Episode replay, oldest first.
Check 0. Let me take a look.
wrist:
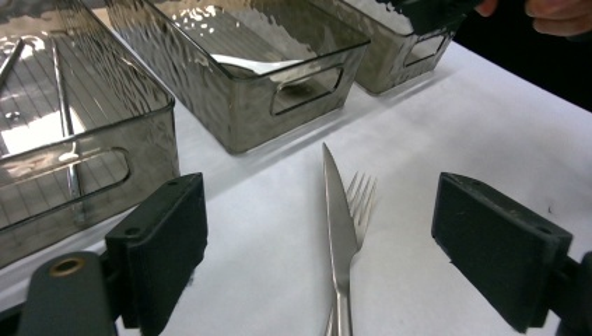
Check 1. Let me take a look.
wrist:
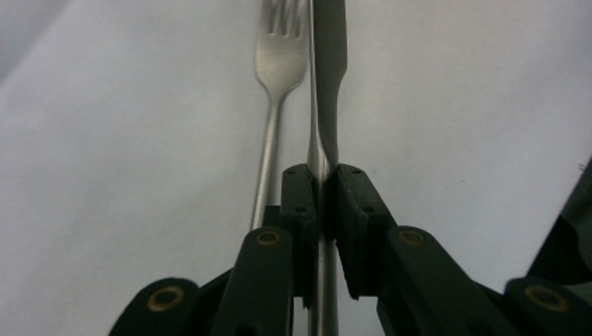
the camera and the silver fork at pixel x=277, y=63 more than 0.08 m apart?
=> Yes.
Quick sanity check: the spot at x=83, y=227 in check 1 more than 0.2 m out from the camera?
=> No.
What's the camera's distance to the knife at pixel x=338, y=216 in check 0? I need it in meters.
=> 0.220
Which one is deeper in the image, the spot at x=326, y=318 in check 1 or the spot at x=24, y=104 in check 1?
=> spot at x=24, y=104 in check 1
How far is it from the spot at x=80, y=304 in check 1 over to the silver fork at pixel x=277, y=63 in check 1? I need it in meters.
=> 0.129
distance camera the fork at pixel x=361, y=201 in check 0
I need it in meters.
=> 0.255
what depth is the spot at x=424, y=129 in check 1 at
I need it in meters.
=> 0.142
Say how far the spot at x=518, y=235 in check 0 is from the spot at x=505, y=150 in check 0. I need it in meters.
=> 0.336
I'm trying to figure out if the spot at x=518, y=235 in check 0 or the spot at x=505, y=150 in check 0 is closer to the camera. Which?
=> spot at x=518, y=235 in check 0
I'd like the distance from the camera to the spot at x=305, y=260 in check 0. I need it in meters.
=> 0.210
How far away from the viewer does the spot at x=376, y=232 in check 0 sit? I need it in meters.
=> 0.237
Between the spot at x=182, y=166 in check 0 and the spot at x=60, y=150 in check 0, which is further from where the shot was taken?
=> spot at x=182, y=166 in check 0
